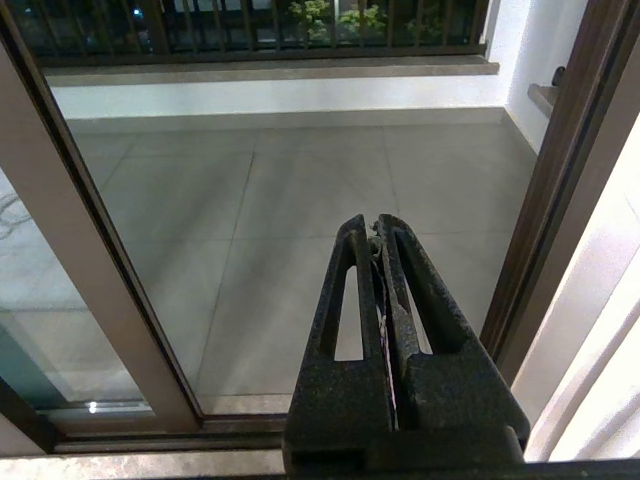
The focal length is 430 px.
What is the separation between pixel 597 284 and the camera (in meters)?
0.481

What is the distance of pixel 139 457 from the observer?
3.264ft

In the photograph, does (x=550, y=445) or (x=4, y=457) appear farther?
(x=4, y=457)

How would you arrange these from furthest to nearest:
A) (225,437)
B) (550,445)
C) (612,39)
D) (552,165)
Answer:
(225,437)
(550,445)
(552,165)
(612,39)

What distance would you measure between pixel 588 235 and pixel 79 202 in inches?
24.75

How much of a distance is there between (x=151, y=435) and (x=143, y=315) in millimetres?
453

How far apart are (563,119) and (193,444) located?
39.25 inches

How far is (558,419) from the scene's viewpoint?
0.633m

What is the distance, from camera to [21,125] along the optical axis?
1.599 ft

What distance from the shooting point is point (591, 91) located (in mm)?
432

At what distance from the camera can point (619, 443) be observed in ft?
1.703

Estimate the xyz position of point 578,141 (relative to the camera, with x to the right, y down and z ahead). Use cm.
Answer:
(29.3, -11.2, 46.9)

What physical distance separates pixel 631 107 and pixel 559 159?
11.6 cm

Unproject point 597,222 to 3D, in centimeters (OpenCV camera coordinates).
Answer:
(31.3, -2.0, 46.5)

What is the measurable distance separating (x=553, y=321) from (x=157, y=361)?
67.7cm

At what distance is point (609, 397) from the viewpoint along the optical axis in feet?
1.687

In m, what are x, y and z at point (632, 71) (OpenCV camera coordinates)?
(0.290, -0.157, 0.381)

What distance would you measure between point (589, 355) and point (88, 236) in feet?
2.236

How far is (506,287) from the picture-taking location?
68.3cm

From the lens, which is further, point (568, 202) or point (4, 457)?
point (4, 457)

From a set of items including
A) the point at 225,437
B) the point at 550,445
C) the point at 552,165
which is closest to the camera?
the point at 552,165

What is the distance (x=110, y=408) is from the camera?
101.0 centimetres

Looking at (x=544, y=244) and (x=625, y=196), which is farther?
(x=544, y=244)
